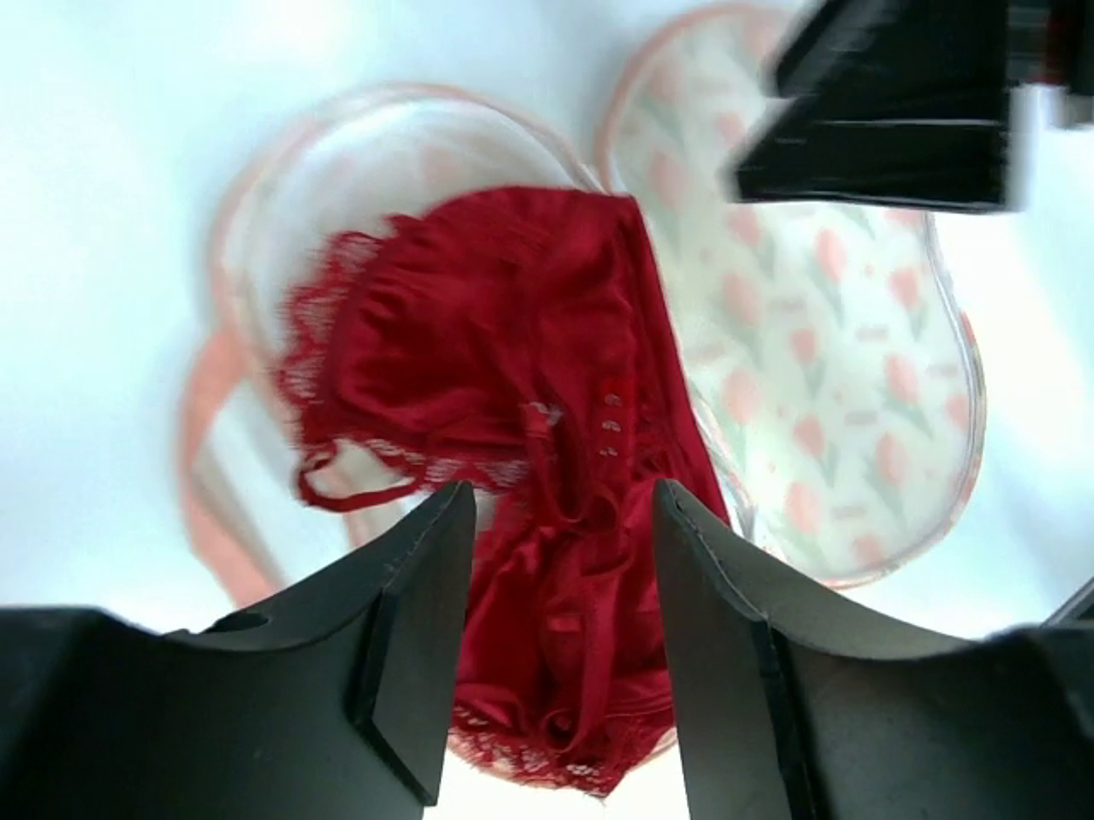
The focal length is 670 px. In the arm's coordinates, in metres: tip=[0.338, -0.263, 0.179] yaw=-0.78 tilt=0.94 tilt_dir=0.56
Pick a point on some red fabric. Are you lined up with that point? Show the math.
Red fabric: at (488, 345)
Spot straight below the gripper: (469, 469)
Gap right in the image ≈ 0.007 m
Gap up in the image ≈ 0.051 m
Image right, in the arm's axes = (cos(yaw), sin(yaw)) = (cos(-0.78), sin(-0.78)) = (0.711, -0.703)
Image up, in the arm's axes = (-sin(yaw), cos(yaw)) = (0.703, 0.711)
Move = gap right × image right + gap up × image up = 0.007 × (0.711, -0.703) + 0.051 × (0.703, 0.711) = (0.041, 0.031) m
Goal = tip + move = (0.338, -0.263) + (0.041, 0.031) = (0.379, -0.232) m
Length of the move = √(0.041² + 0.031²) = 0.051 m
Lined up (within 0.02 m)? 0.051 ≥ 0.02, so no
